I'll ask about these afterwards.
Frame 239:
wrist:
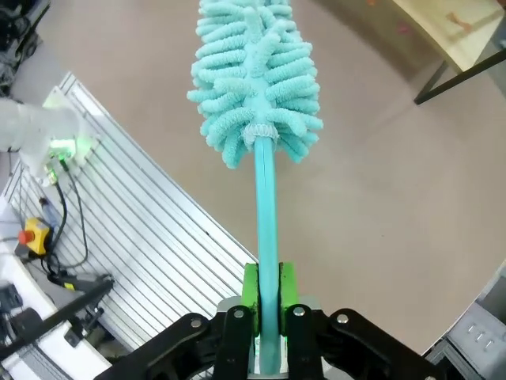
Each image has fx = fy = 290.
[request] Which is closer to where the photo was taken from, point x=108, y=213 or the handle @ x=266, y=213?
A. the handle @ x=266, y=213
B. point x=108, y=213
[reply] A
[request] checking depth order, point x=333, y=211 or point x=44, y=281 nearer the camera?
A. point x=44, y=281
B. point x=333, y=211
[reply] B
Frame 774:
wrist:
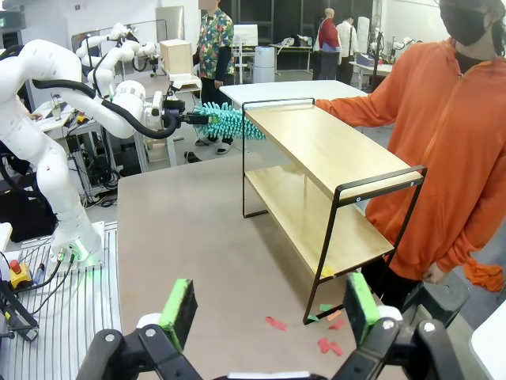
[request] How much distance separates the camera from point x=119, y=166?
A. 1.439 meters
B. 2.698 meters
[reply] B
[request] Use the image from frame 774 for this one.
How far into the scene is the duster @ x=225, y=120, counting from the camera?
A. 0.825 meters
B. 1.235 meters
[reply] A
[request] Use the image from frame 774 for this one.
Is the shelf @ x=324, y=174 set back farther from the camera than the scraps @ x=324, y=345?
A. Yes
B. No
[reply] B
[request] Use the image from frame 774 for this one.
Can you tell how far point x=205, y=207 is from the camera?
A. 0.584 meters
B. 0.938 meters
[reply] B
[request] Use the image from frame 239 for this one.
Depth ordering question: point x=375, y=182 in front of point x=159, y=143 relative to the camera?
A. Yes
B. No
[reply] A
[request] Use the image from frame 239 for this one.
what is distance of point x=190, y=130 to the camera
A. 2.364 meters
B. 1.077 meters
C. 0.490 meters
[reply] C
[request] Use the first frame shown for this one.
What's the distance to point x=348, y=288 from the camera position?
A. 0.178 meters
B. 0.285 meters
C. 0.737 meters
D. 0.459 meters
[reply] D
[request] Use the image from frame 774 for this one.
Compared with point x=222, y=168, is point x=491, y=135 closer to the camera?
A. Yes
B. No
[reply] A
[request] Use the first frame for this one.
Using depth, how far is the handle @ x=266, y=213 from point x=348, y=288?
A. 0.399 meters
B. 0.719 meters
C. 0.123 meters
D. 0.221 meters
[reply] A
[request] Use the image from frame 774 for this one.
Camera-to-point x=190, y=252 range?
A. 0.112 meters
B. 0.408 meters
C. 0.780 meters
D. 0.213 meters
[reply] C
